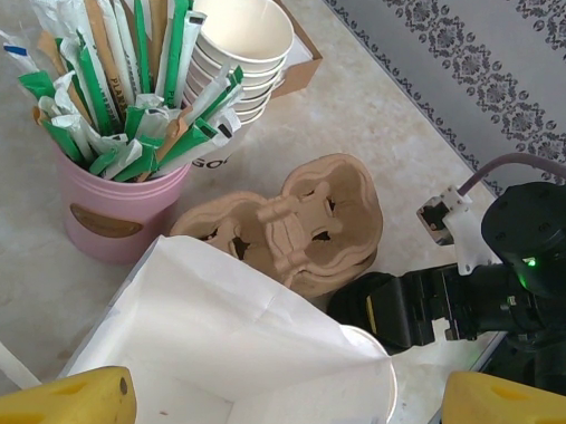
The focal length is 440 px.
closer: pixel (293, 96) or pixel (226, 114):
Pixel (226, 114).
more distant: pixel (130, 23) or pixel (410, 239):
Pixel (410, 239).
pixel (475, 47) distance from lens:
67.5 centimetres.
